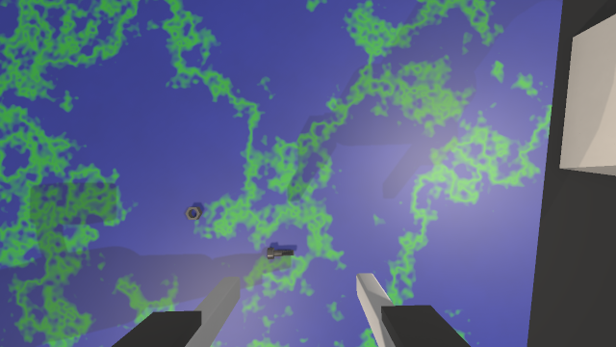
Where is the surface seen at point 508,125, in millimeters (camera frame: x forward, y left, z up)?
(253, -207, 49)

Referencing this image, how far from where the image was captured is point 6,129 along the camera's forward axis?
0.259 m

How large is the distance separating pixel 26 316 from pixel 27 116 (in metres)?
0.208

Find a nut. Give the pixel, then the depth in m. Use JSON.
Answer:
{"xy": [190, 213], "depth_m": 0.251}

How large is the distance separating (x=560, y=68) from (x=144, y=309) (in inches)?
62.79

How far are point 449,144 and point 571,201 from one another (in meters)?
1.246

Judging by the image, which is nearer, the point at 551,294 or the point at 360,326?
the point at 360,326

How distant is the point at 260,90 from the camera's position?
0.257 m

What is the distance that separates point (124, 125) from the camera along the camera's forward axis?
25.8 cm

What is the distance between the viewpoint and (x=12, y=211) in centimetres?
25.6

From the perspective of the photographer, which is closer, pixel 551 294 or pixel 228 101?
pixel 228 101

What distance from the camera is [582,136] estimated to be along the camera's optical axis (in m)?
0.957

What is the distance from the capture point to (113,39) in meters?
0.261

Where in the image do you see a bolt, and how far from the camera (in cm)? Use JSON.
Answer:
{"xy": [277, 253], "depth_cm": 24.3}

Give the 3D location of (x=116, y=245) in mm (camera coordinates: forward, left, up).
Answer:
(254, 198, -74)

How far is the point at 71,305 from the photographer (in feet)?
0.827

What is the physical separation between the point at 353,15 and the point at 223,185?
22.5 centimetres

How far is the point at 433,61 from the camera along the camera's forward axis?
256mm
